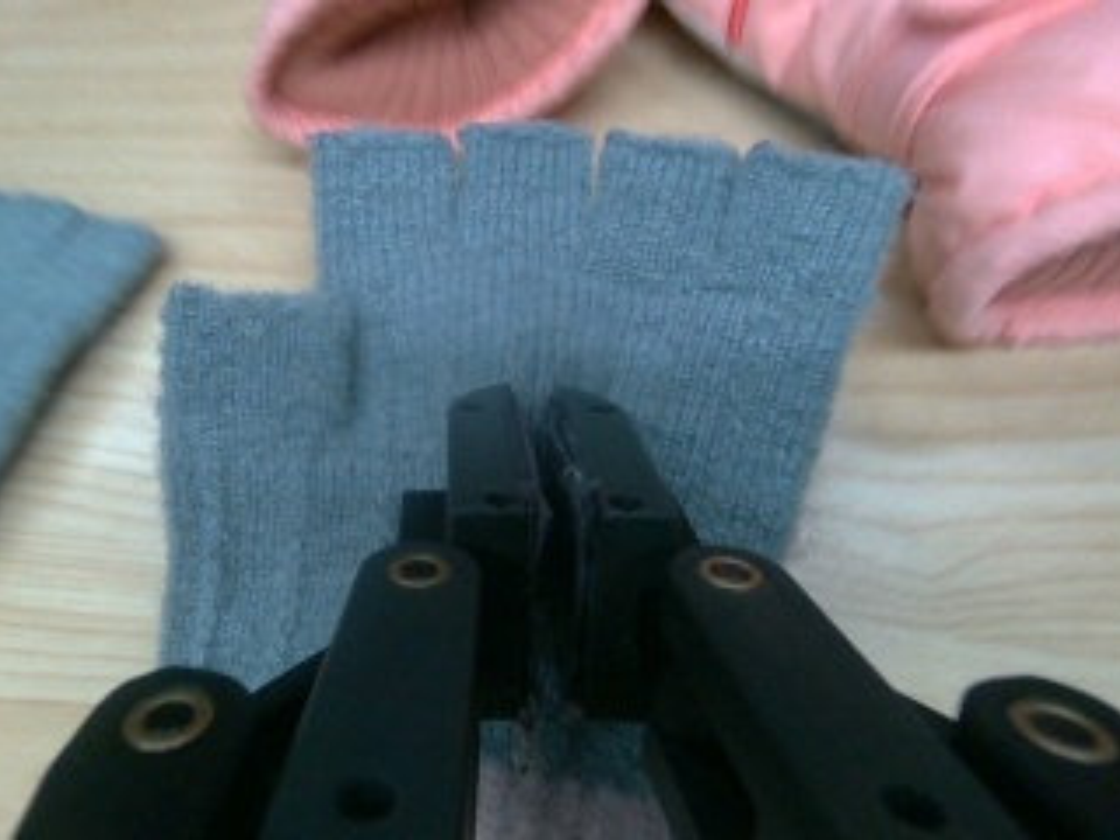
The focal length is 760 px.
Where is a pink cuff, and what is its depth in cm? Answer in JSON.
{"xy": [432, 64], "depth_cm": 17.5}
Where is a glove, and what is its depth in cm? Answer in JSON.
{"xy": [659, 281], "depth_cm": 10.5}
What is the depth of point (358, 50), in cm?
17.4
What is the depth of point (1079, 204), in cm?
11.5
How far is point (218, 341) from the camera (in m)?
0.101
